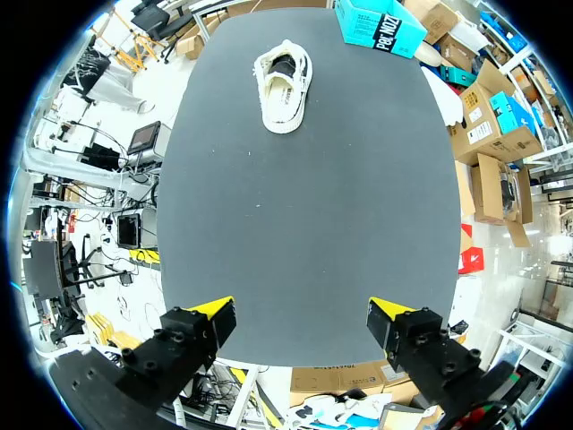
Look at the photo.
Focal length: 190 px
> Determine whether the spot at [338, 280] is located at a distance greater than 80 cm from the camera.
No
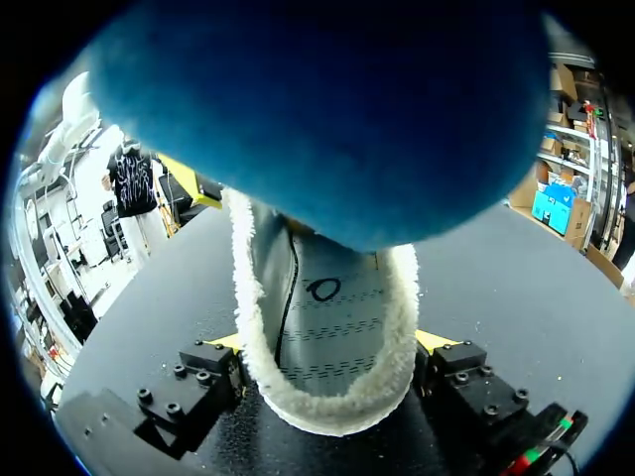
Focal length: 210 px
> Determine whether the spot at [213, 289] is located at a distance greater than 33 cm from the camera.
No
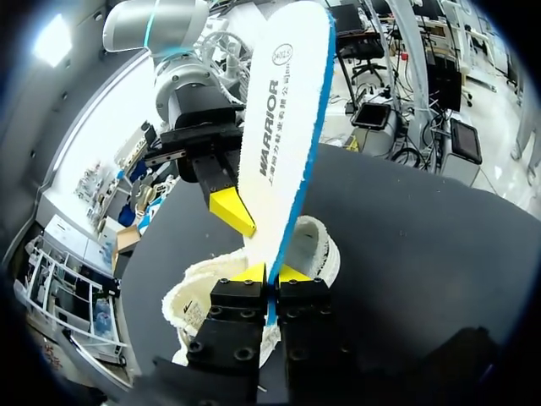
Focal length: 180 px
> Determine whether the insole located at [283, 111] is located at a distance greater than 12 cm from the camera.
No
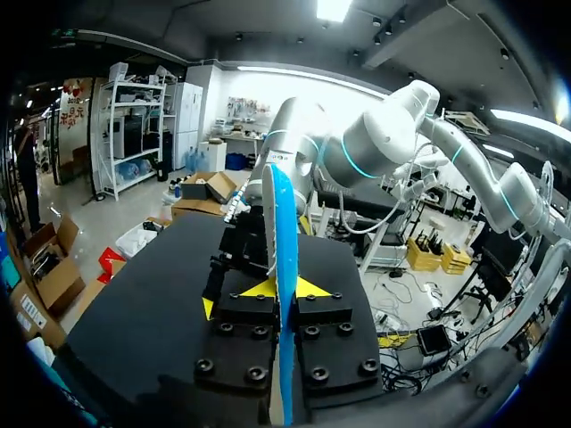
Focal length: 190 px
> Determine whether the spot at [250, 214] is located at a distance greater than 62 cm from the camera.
No
